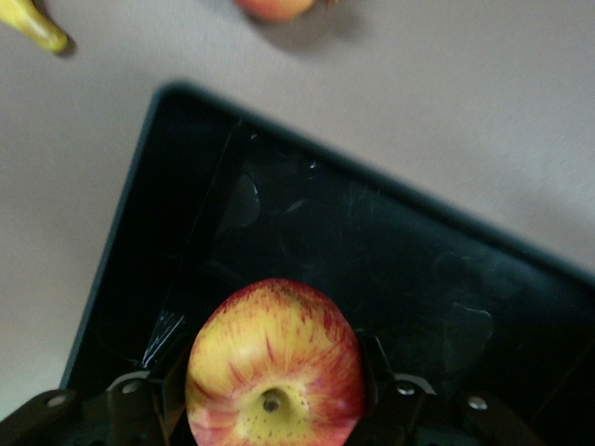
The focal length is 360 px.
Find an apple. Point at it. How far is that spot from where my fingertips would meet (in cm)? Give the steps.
Where the fingertips would meet: at (277, 363), depth ≈ 16.4 cm
Apple: at (273, 368), depth ≈ 12.1 cm
Forward = object depth - fingertip depth = 12.1 - 16.4 = -4.3 cm
Right of the fingertips ≈ 0.1 cm
Down from the fingertips ≈ -1.4 cm
Distance = √(forward² + right² + down²) = √((-4.3)² + 0.1² + (-1.4)²) = 4.5 cm
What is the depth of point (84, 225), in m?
0.279
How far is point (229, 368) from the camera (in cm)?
12.1
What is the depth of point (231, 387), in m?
0.121
